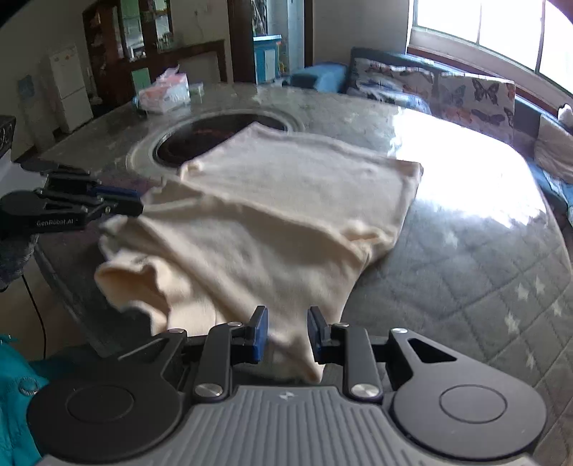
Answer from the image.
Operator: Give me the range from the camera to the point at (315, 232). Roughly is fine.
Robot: 228 mm.
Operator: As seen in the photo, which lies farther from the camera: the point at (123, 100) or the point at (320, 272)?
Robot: The point at (123, 100).
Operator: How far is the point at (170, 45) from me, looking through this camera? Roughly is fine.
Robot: 2045 mm.
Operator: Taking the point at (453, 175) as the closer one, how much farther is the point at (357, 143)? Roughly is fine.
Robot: 54 mm.
